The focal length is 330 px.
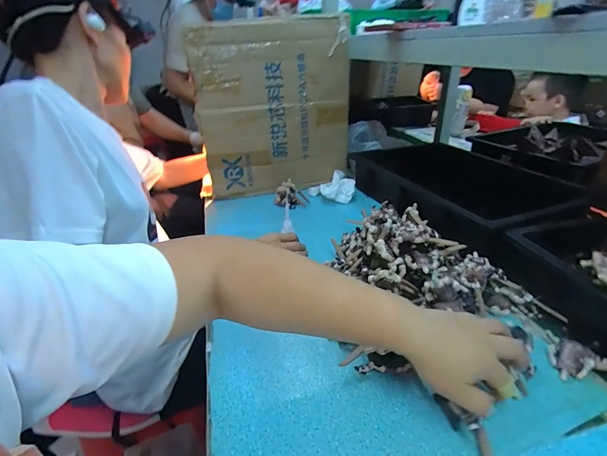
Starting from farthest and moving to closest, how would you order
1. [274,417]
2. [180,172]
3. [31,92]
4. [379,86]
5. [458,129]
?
[379,86] → [458,129] → [180,172] → [31,92] → [274,417]

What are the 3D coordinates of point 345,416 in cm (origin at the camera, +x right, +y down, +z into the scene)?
(4.5, 20.2, 35.1)

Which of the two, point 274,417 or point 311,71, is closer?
point 274,417

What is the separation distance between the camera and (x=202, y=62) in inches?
27.86

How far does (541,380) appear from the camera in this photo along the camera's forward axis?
1.215ft

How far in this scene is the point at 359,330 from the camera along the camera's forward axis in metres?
0.313

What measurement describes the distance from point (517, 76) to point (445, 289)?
1.716 m

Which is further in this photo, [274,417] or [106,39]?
[106,39]

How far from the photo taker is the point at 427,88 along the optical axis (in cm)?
181.6

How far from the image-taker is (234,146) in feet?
2.690

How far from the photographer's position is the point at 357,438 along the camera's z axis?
33.1 centimetres

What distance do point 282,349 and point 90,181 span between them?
356mm

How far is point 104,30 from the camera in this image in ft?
1.888

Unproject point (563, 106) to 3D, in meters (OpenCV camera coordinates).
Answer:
(0.999, -0.466, 1.255)

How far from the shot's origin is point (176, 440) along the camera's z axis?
1.039 meters

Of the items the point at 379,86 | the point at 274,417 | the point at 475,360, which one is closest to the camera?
the point at 475,360

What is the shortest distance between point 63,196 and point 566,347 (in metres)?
0.673

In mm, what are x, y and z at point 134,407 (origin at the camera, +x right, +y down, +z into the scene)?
(-289, 306, 558)

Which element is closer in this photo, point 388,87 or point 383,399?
point 383,399

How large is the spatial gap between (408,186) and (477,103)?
1.330 metres

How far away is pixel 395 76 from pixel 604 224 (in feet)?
4.348

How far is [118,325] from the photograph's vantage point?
0.228 m

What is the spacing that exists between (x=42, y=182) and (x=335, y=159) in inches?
24.53
